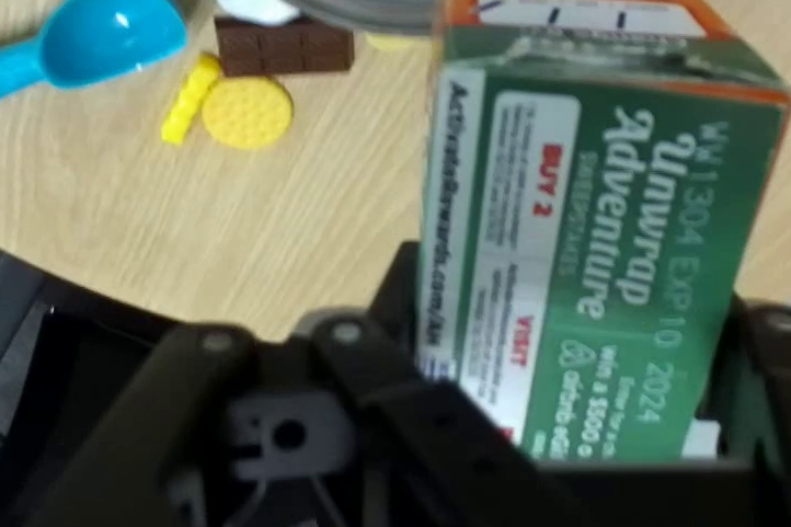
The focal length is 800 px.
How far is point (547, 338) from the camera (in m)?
0.128
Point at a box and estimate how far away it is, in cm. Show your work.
Pixel: (610, 106)
Edge pixels: (426, 182), (757, 205)
Span in pixels = sqrt((757 - 426)**2 + (205 - 182)**2) = 332 px
True span ~ 4.8 cm
Distance = focal length * true span / span in pixels = 800 * 4.8 / 332 = 11.6 cm
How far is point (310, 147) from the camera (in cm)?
45.5
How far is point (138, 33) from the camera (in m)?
0.377
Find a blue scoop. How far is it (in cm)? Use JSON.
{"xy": [113, 30], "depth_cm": 37.6}
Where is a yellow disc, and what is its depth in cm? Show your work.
Pixel: (244, 112)
Edge pixels: (202, 112), (291, 112)
Span in pixels = 291 - 202 = 89 px
True span ~ 4.7 cm
Distance = focal length * true span / span in pixels = 800 * 4.7 / 89 = 42.2 cm
